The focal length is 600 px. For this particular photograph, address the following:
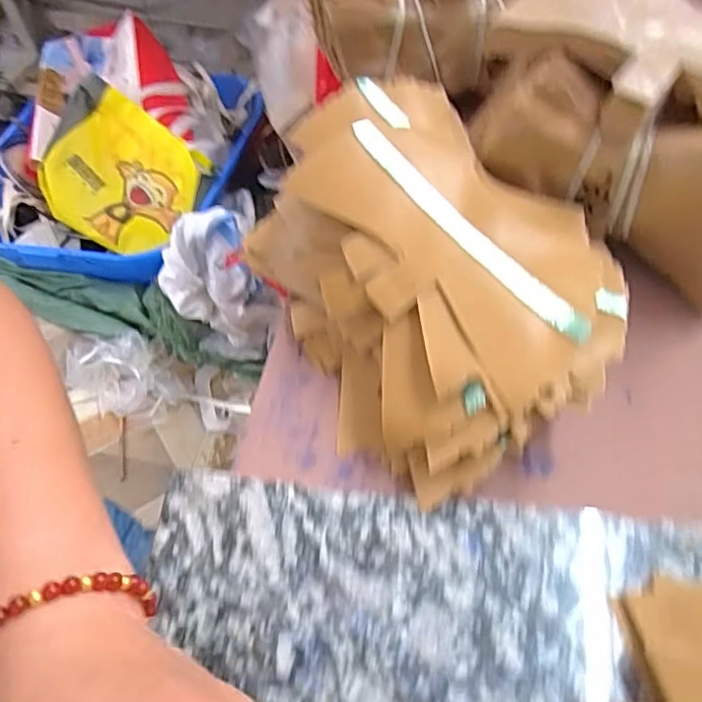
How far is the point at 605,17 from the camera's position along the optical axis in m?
0.318

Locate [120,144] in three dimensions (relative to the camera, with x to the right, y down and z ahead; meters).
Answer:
(-0.456, -0.409, 1.187)

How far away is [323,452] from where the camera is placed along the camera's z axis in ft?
1.032

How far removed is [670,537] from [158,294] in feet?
3.162

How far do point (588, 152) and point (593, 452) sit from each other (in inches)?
6.37

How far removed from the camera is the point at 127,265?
42.65 inches

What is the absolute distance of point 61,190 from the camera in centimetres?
116.9

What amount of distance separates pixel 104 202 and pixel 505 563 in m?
1.140

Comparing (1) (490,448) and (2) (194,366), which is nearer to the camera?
(1) (490,448)

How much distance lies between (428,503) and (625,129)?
0.708 ft

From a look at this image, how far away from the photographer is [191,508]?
284 mm

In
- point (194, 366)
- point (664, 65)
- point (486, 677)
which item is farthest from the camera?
point (194, 366)

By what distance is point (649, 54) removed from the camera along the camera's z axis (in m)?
0.307

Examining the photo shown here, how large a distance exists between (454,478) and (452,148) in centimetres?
17.7

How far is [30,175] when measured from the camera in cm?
123.8

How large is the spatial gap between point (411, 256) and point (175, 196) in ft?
3.341

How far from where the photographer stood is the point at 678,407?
0.328 meters

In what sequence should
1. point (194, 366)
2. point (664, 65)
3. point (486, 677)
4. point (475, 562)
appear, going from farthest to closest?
point (194, 366), point (664, 65), point (475, 562), point (486, 677)

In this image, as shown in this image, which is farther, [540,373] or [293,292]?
[293,292]

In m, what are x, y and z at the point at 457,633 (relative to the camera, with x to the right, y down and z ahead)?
(0.045, 0.119, 0.254)

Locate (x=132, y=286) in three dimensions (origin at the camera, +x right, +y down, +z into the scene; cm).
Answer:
(-43.1, -12.8, 118.4)

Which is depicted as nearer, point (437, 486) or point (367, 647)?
point (367, 647)

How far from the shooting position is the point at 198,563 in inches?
10.63
